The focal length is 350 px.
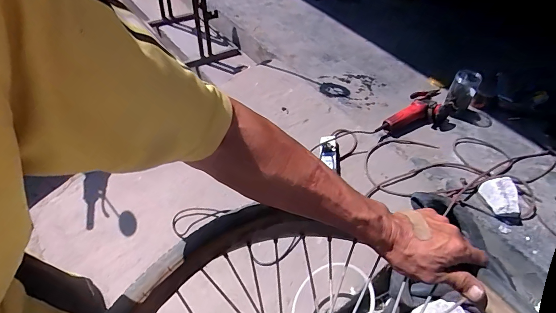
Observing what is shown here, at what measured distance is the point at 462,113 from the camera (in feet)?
4.835

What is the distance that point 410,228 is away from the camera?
436 millimetres

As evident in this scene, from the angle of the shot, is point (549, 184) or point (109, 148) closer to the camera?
point (109, 148)

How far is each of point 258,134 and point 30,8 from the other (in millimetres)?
224

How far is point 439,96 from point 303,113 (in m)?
0.589

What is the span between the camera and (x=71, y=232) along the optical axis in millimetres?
1342

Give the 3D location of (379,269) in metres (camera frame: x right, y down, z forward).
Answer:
(0.317, 0.354, 1.104)

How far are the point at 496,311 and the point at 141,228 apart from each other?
1.209 metres

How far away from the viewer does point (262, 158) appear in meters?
0.382

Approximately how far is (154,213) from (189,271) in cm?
100.8

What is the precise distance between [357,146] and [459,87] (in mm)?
491

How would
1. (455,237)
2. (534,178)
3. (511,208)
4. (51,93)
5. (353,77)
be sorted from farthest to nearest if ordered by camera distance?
(353,77), (534,178), (511,208), (455,237), (51,93)

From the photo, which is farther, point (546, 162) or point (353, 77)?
point (353, 77)

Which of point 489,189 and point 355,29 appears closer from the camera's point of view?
point 489,189

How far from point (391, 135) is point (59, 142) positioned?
1.247 m

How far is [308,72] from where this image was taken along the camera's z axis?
1581 mm

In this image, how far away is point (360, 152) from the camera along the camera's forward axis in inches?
53.85

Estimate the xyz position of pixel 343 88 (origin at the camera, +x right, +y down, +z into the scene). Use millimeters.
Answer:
(286, -298, 1548)

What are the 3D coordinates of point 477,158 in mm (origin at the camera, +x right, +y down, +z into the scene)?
(744, 7, 1317)

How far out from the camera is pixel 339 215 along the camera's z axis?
0.417 metres

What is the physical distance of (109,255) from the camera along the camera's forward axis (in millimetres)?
1282

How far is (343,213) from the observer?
0.415 m

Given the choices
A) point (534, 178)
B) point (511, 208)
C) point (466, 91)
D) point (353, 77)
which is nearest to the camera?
point (511, 208)
